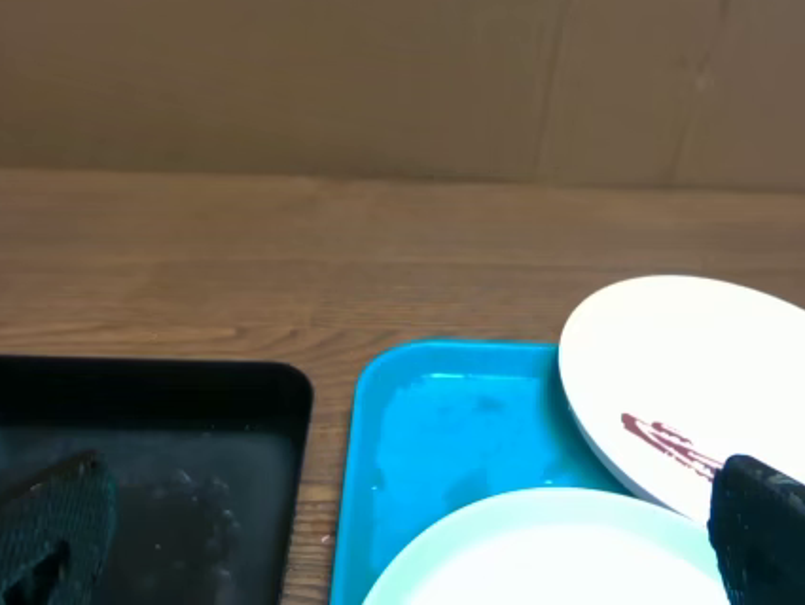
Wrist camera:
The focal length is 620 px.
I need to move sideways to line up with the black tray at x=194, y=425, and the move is 4 inches to the left.
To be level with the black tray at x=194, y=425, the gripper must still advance 7 inches.
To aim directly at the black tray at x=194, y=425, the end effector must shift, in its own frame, down.
